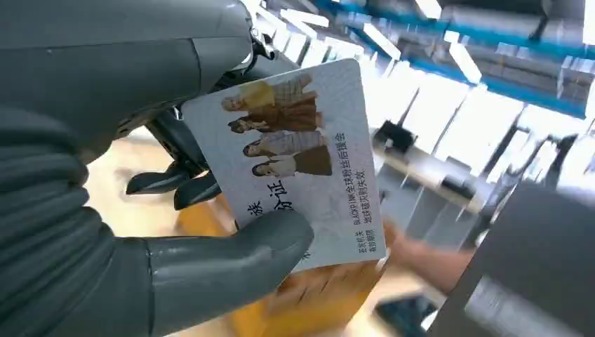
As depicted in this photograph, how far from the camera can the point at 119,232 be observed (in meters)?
0.321

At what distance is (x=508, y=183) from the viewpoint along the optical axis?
171.1cm

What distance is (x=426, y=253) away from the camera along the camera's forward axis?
57.2cm
